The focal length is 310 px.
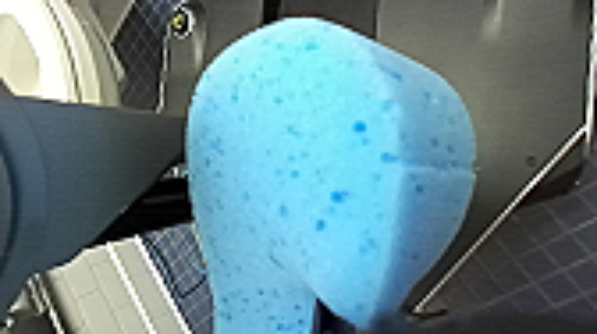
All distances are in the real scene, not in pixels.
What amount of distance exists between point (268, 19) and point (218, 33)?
0.100m

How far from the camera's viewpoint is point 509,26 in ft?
1.143

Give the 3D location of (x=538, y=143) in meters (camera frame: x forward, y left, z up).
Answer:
(0.335, -0.270, 0.028)

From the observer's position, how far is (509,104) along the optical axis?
0.347m

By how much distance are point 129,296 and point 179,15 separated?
891mm

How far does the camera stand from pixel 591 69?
1.031ft

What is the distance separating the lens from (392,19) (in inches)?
16.17

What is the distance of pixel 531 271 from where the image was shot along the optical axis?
1.976 feet

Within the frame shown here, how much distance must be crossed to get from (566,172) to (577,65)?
11.2cm

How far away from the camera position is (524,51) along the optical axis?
342 mm

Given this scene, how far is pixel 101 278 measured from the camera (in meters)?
0.990

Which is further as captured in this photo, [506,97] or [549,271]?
[549,271]

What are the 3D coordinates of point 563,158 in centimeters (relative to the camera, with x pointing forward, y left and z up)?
(32.9, -29.2, 1.2)

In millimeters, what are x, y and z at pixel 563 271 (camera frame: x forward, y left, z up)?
(579, -514, -192)

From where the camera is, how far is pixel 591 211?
551mm

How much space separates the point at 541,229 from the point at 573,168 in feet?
1.076

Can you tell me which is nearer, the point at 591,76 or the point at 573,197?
the point at 591,76

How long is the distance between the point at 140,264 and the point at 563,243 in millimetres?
1156

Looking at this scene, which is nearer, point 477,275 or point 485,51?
point 485,51

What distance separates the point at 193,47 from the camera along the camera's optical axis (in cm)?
57.7

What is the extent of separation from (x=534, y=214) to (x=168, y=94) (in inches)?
29.17
